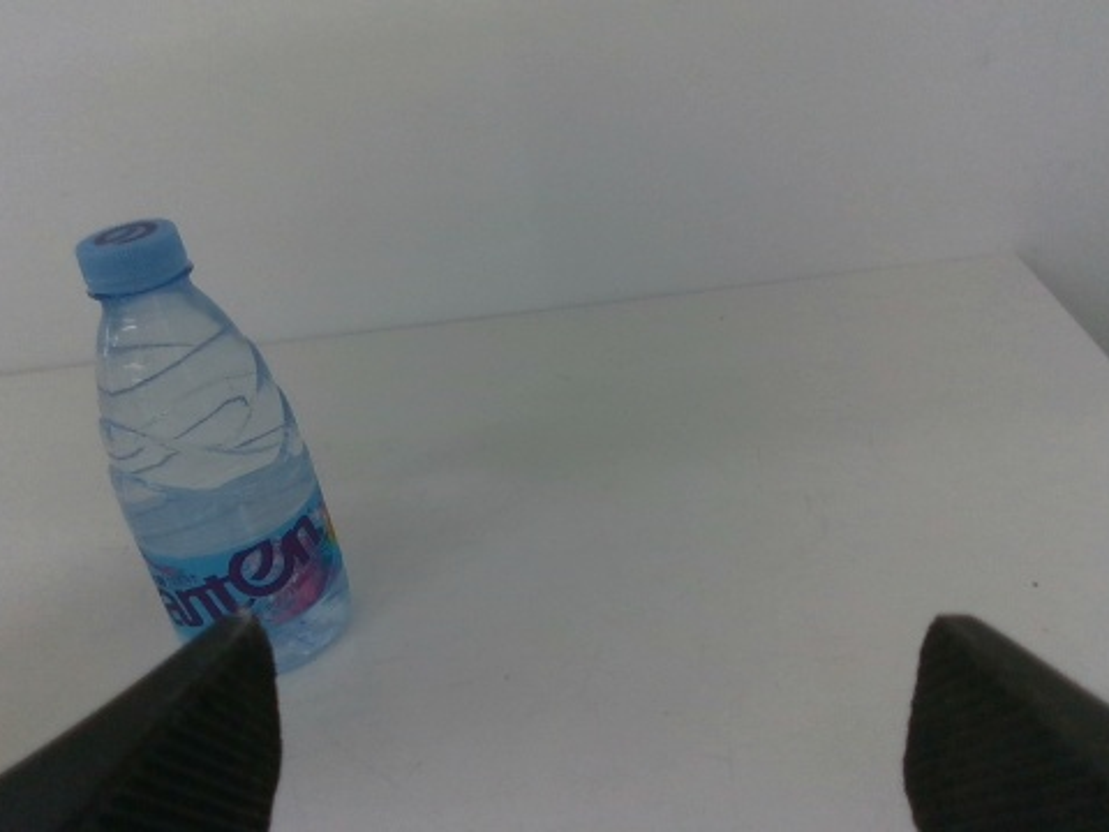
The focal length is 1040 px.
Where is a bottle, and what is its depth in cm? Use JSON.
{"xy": [218, 488], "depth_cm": 34.4}
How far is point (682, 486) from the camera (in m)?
0.45
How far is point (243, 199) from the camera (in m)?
0.61
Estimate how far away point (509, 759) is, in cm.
33.0
